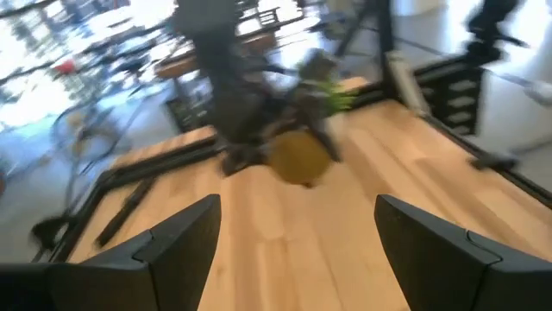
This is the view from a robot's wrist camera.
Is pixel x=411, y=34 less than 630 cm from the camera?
yes
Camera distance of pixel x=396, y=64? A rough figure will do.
59 cm
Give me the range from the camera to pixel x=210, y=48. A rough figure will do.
27 cm
